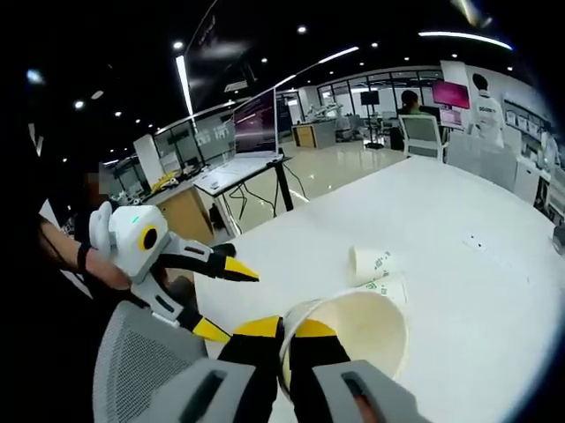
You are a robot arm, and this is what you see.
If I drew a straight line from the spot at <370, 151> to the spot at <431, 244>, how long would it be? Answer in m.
3.759 meters
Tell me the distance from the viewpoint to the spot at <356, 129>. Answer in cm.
406.2 centimeters
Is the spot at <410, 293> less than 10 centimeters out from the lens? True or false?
false
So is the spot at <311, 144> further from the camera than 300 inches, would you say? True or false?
false
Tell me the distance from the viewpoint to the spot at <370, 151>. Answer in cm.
336.9 centimeters
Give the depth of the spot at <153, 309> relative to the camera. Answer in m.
0.150 meters
